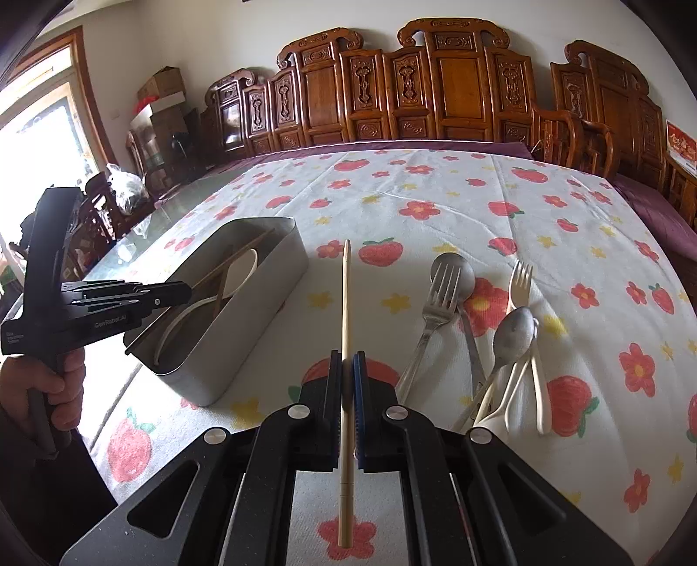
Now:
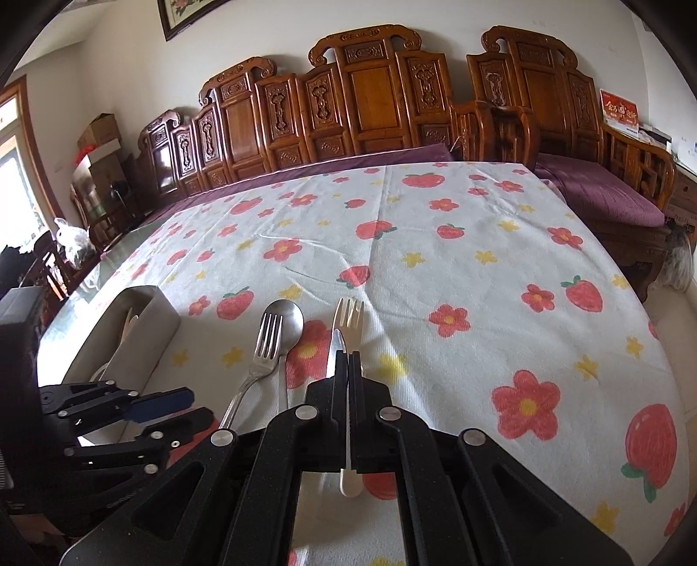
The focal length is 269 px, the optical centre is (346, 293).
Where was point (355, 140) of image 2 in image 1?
[438, 124]
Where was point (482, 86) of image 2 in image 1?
[563, 95]
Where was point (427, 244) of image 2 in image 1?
[553, 231]
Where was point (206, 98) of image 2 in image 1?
[285, 61]
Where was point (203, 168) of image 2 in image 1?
[275, 129]
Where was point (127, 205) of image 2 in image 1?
[188, 157]
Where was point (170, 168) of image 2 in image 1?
[239, 125]
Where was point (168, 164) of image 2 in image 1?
[236, 122]
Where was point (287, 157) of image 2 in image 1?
[367, 130]
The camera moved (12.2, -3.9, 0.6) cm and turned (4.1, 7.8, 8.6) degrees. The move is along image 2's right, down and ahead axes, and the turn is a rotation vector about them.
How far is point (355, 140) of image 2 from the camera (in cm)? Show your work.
Same point in image 1: (438, 124)
Lens distortion: too large to triangulate
Estimated depth ≈ 106.6 cm
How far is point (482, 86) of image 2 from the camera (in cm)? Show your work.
Same point in image 1: (563, 95)
Lens distortion: too large to triangulate
Estimated depth ≈ 78.6 cm
